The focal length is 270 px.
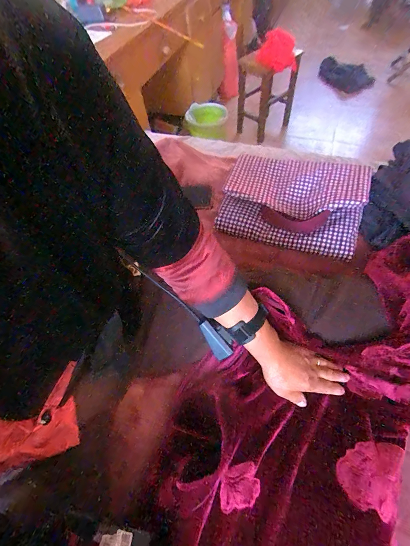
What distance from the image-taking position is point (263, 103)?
6.890ft

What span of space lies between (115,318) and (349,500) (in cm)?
40.5

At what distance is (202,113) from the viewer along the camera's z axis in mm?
1685

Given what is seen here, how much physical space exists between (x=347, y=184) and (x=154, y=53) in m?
1.242

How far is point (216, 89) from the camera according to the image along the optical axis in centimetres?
230.1

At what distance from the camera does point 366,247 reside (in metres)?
0.586

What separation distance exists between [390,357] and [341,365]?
0.078 metres

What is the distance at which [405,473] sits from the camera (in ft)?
1.326

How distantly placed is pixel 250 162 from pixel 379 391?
58.8 centimetres

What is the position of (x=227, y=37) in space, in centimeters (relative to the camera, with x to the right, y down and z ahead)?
(17.1, -173.5, 203.1)

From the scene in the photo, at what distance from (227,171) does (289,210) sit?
0.268 m

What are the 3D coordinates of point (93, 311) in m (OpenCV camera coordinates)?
(-0.149, 0.052, 0.367)

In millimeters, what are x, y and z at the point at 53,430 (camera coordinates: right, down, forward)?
(-168, 176, 304)

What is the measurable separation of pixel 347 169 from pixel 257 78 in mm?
1674

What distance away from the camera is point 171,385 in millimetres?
451

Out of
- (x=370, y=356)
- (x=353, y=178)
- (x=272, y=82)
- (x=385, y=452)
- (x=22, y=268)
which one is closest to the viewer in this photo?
(x=22, y=268)

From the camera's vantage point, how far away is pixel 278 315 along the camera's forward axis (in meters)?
0.428

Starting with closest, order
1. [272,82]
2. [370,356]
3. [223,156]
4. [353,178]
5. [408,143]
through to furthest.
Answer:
1. [370,356]
2. [353,178]
3. [408,143]
4. [223,156]
5. [272,82]

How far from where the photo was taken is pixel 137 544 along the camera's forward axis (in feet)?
1.056

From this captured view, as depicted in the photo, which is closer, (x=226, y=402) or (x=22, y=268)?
(x=22, y=268)

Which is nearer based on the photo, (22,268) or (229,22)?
(22,268)

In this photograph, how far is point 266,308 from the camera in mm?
430
